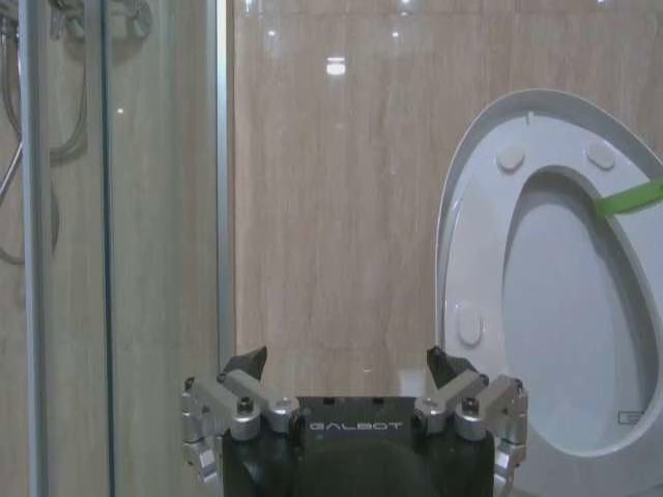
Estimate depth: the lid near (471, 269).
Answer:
18.4 in.
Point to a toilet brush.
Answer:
Not in the image.
